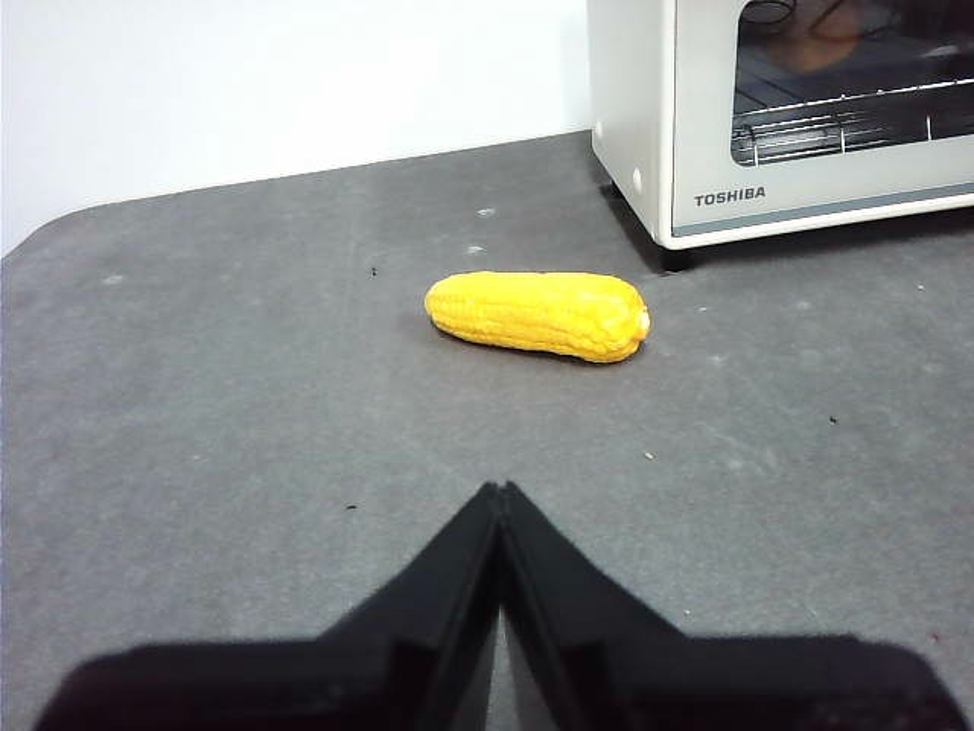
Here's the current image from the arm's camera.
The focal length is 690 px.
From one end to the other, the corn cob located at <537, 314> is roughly 13.1 cm.
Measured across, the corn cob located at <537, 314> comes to 4.2 cm.
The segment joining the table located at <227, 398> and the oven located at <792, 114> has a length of 34.5 cm.
